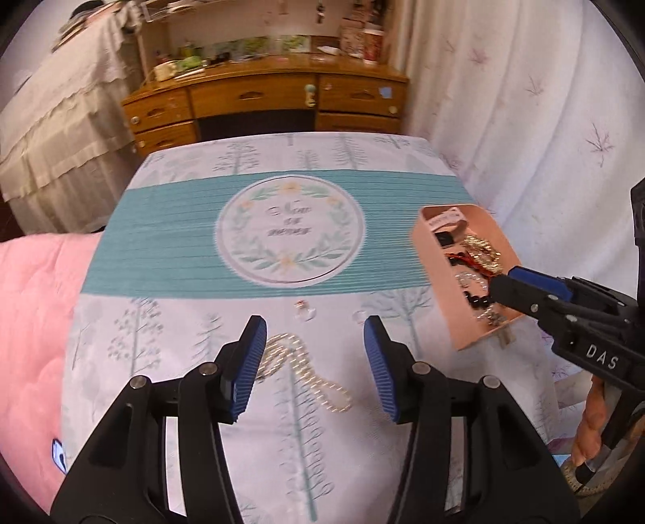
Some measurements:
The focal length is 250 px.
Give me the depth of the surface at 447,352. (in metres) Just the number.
0.232
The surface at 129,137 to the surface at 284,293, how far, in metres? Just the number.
1.200
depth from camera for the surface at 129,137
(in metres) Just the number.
0.841
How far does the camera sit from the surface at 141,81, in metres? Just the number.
0.782
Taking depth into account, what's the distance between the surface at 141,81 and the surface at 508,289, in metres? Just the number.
1.503
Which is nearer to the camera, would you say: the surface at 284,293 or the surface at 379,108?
surface at 284,293
